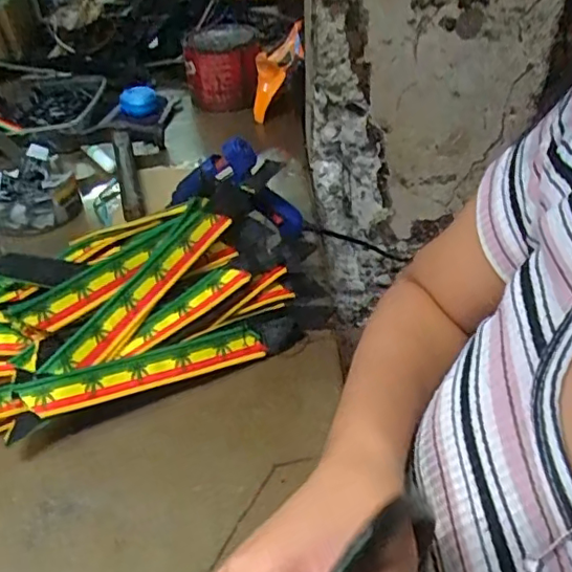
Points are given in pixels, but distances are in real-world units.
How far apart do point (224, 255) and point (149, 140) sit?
1.031 feet

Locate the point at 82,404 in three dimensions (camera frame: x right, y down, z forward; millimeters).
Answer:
(-137, 80, 403)

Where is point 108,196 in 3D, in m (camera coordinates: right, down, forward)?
(-0.197, -0.099, 0.662)

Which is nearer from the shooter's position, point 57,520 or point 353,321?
point 57,520

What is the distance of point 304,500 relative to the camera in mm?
231

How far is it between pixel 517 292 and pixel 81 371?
0.287 meters

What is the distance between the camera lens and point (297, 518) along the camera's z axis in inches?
8.66

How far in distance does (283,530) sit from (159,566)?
16.9cm

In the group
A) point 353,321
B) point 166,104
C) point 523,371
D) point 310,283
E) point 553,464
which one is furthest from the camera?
point 166,104

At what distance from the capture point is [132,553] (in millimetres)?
355

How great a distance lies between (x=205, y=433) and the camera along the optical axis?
0.415 m

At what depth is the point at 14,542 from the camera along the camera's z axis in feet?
1.178

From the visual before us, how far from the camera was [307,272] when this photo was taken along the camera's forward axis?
1.681 feet

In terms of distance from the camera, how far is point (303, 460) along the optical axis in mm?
395

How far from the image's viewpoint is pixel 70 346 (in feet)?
1.368

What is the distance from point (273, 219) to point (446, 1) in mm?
237

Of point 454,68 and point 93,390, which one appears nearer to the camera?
point 93,390

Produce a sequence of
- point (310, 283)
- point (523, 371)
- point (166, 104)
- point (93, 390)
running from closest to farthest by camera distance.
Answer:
point (523, 371)
point (93, 390)
point (310, 283)
point (166, 104)

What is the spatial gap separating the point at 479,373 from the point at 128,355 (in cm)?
25.6

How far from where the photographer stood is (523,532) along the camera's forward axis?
222 millimetres

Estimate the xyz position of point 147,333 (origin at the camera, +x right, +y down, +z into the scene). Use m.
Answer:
(-0.103, 0.035, 0.443)

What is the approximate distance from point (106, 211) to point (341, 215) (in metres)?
0.262

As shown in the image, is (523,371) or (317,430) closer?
(523,371)
